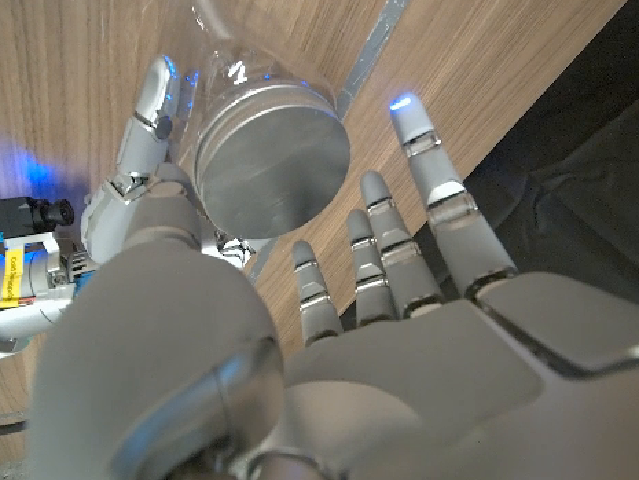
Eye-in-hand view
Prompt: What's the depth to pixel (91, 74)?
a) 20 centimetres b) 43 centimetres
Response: a) 20 centimetres

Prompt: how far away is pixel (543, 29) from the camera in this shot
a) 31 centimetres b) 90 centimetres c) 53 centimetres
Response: a) 31 centimetres

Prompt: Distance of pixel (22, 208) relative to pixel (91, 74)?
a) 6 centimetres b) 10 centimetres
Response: b) 10 centimetres

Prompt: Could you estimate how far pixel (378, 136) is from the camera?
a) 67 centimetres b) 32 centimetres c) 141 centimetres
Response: b) 32 centimetres

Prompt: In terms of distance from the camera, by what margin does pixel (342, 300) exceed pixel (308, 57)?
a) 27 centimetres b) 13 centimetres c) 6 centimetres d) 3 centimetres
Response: a) 27 centimetres

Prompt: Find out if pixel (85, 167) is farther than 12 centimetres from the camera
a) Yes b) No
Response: a) Yes

